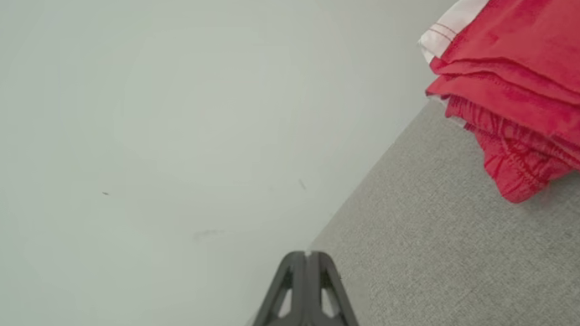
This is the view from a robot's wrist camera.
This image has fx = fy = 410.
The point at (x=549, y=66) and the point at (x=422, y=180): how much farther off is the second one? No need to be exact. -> The point at (x=422, y=180) is farther by 0.14 m.
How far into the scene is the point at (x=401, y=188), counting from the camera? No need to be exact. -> The point at (x=401, y=188) sits about 0.32 m away.
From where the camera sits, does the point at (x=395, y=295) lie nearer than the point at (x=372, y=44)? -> yes
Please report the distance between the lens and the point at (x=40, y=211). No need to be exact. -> I'd say 0.53 m.
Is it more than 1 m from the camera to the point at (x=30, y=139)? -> no
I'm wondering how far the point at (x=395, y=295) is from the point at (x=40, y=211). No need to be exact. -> The distance is about 0.47 m.
